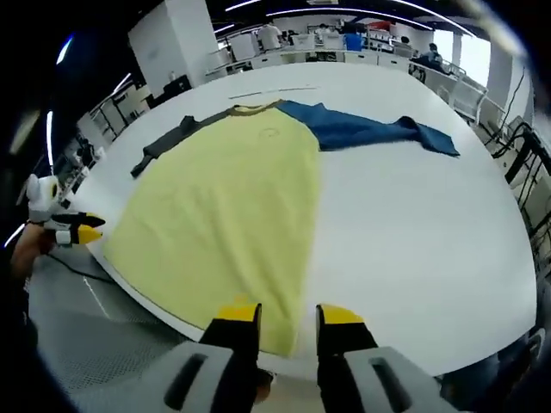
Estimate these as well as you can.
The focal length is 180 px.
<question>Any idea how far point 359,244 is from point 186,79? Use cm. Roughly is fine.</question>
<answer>I'd say 298 cm.</answer>
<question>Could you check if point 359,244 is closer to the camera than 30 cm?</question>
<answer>Yep</answer>
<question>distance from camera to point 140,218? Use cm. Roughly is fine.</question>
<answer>About 23 cm.</answer>
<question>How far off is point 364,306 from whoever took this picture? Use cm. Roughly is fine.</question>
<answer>Point 364,306 sits about 12 cm away.</answer>
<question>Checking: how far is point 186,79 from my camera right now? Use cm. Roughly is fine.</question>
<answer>173 cm, roughly.</answer>
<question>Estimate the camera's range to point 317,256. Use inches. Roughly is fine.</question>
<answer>It's roughly 6 in from the lens.</answer>
